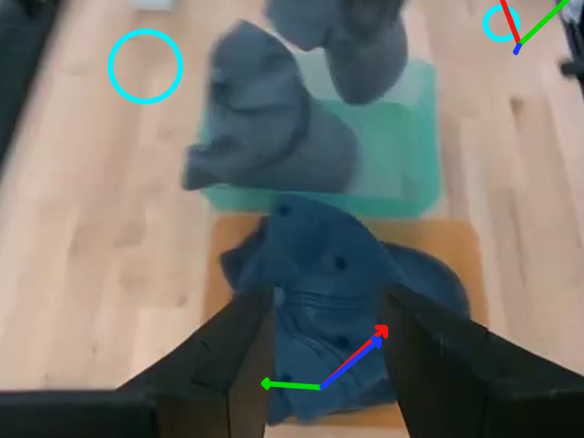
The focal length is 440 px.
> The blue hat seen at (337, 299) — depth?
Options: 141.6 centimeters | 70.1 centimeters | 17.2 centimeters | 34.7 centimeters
34.7 centimeters
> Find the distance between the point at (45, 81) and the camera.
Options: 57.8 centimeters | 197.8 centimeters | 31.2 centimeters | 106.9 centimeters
57.8 centimeters
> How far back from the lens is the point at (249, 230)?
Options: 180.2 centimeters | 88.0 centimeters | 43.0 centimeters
43.0 centimeters
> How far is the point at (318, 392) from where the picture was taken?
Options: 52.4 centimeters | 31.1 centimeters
31.1 centimeters
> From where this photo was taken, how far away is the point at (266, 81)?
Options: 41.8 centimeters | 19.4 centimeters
41.8 centimeters
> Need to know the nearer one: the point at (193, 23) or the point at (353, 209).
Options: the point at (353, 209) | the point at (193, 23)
the point at (353, 209)
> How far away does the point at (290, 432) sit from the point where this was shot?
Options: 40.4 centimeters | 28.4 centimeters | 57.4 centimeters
40.4 centimeters
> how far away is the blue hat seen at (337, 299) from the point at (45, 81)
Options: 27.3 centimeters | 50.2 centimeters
50.2 centimeters
